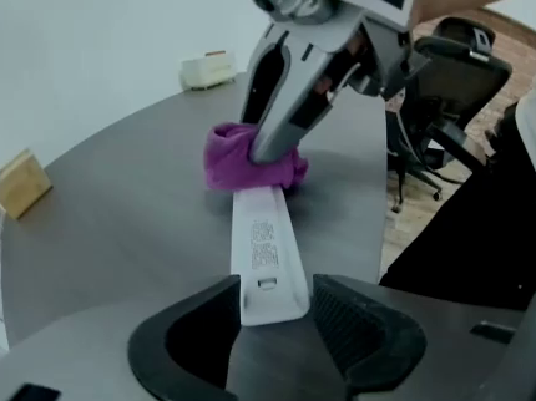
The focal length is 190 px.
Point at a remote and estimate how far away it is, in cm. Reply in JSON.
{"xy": [259, 240], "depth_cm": 12.3}
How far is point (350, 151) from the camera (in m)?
0.255
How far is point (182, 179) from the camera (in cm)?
23.0
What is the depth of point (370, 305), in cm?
5.7
